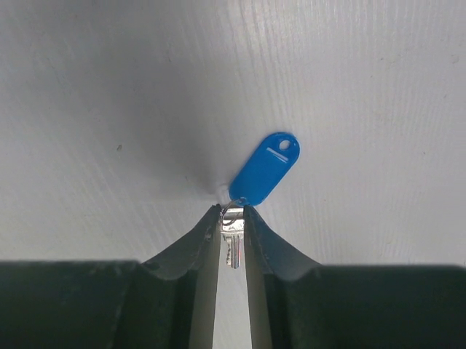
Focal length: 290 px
At full length, the blue tag measures close to 0.047 m.
The camera is separated from the blue tag by 0.147 m.
